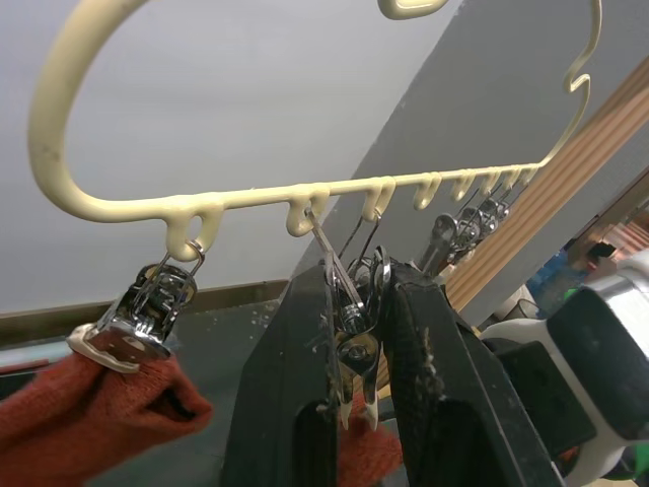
The distance from the camera to the clip at 349,326 is 94 millimeters.
By my estimate, point 406,301 is 79 millimeters from the camera.
The 3D distance between point 498,402 and the clip at 349,326 comes to 39 millimeters.
From where the picture was taken, point 235,423 is about 60 millimeters away.
The distance separating point 306,292 and point 303,321 is roughly 10 millimeters.
The distance between the lens and point 306,292 is 82 millimeters.
